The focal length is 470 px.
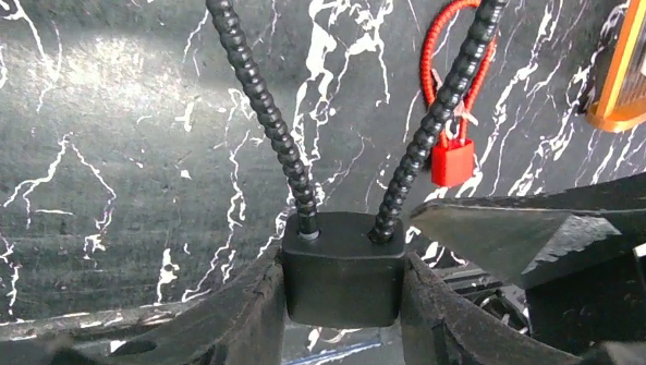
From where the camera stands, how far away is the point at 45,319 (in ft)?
0.910

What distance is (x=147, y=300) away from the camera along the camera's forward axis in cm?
30.6

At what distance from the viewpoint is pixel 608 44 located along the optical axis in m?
0.417

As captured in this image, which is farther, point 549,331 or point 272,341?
point 549,331

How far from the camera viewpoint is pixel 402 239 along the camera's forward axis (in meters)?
0.127

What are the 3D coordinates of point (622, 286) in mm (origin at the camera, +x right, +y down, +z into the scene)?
(116, 40, 172)

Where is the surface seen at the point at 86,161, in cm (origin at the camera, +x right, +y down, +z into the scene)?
(-11.9, -1.0, 24.5)

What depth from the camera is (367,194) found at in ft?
1.175

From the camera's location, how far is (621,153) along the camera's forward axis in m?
0.537

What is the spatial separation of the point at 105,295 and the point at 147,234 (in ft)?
0.158

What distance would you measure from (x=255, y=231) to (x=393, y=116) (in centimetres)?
12.5

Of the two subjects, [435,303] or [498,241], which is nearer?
[435,303]

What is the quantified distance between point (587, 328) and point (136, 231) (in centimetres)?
23.7

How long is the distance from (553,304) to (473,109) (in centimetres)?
21.2

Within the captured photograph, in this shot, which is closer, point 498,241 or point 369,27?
point 498,241

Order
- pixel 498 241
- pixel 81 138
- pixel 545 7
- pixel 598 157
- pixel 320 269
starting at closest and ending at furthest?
1. pixel 320 269
2. pixel 498 241
3. pixel 81 138
4. pixel 545 7
5. pixel 598 157

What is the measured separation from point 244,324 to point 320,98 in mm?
223

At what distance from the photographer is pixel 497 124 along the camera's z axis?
15.52 inches

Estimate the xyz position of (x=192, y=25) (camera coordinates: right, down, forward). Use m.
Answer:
(-0.064, -0.077, 0.238)

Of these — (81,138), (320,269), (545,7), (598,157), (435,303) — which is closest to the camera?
(435,303)

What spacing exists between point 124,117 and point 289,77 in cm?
9.1

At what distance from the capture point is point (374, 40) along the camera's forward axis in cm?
29.3

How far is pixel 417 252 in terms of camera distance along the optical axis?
16.82 inches
